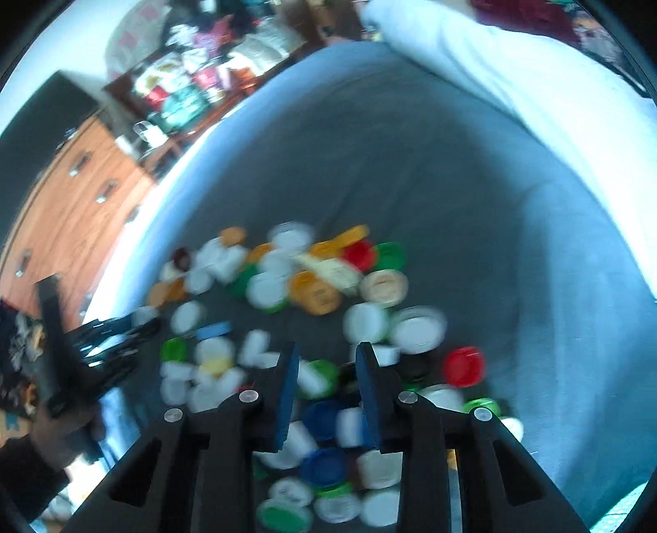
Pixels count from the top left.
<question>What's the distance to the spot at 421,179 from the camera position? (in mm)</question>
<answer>From the lens, the spot at 421,179 is about 237 mm away.</answer>
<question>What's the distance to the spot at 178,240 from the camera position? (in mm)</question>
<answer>From the lens, the spot at 178,240 is about 298 mm away.</answer>
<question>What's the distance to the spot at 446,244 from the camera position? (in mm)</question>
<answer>From the lens, the spot at 446,244 is about 196 mm away.</answer>
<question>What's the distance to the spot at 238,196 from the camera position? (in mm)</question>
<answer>From the lens, the spot at 238,196 is about 300 mm away.</answer>
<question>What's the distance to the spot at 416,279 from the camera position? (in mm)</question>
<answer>From the lens, the spot at 416,279 is about 189 mm away.</answer>
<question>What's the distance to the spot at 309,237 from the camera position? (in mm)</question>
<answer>From the lens, the spot at 309,237 is about 233 mm away.</answer>
